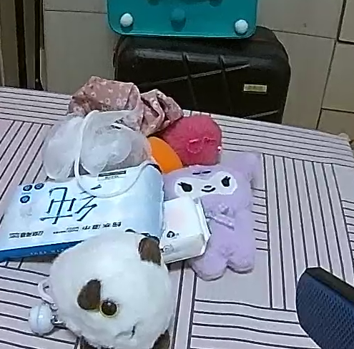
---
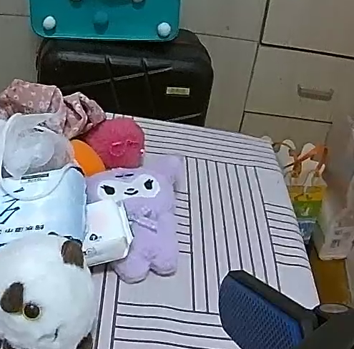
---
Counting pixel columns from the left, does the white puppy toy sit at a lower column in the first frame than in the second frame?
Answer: No.
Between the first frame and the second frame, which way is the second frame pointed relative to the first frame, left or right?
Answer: Right.
